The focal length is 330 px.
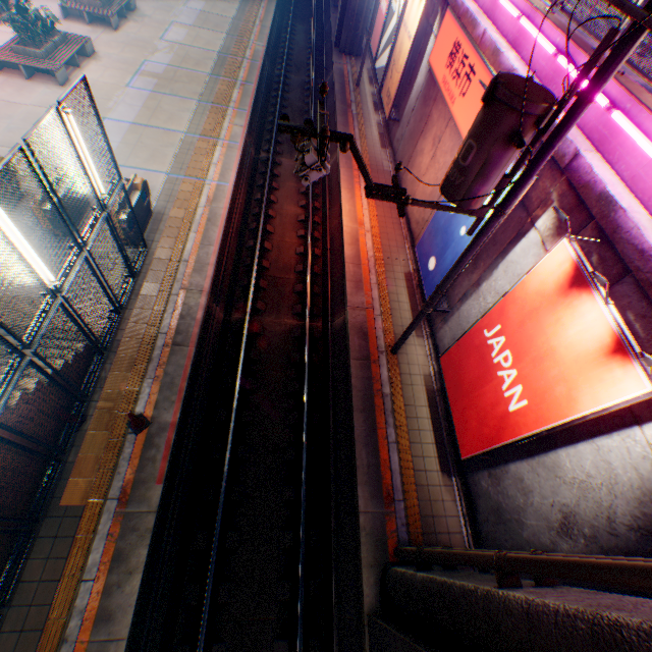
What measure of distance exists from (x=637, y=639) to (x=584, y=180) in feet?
20.0

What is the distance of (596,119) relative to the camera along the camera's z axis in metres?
6.02

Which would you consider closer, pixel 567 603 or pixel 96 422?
pixel 567 603

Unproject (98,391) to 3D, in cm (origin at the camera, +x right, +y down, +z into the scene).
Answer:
(-562, 162, 805)

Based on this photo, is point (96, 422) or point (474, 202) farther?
point (96, 422)

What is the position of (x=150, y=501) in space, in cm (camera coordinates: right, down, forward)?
(-381, 381, 707)

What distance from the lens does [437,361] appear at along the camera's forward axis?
1025 cm

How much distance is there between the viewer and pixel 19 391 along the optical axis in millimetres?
5672

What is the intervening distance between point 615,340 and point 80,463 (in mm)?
10104

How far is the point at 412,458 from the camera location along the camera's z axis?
28.2ft

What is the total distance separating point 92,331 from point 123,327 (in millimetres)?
1325

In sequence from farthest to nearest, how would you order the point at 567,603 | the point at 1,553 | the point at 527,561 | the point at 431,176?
the point at 431,176
the point at 1,553
the point at 527,561
the point at 567,603

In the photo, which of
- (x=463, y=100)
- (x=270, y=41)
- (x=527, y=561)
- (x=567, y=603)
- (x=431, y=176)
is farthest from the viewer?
(x=270, y=41)

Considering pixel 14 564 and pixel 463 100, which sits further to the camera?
pixel 463 100

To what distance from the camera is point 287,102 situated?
20.2 m

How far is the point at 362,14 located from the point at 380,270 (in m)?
19.9

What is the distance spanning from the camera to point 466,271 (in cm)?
915

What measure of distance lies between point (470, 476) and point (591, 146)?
7.51 m

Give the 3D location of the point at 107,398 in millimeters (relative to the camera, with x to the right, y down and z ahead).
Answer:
(-5360, 1787, 7996)

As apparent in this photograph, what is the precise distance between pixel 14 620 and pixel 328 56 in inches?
1258

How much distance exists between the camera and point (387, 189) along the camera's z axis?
5449mm

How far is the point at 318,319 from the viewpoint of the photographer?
1195 centimetres

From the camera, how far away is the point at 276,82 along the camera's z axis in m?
21.2
